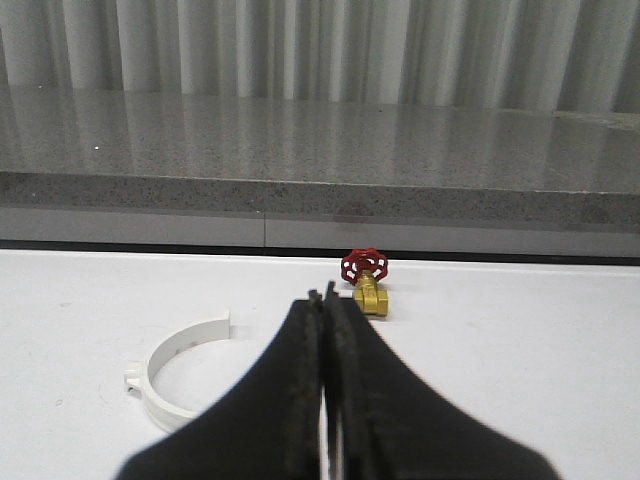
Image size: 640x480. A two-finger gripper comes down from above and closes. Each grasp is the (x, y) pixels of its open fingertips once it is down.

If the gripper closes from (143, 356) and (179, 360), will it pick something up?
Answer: Yes

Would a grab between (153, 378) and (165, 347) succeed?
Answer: No

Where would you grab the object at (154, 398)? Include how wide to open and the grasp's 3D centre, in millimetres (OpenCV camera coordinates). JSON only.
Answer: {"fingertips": [[127, 358], [197, 356]], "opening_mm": 56, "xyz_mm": [-132, 116, 411]}

